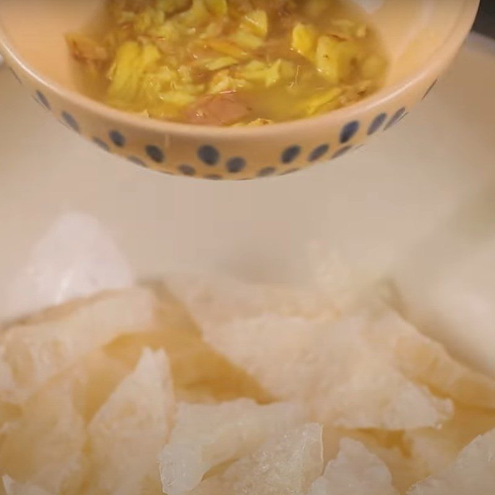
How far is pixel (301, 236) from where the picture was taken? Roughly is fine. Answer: About 393 mm
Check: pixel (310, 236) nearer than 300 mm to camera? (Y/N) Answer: N
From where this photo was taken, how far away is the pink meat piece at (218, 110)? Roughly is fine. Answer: About 307 mm
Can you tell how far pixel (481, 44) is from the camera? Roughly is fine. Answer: About 338 mm
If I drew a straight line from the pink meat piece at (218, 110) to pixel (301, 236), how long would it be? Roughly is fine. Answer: About 95 mm
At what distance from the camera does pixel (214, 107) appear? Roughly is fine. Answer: About 307 mm
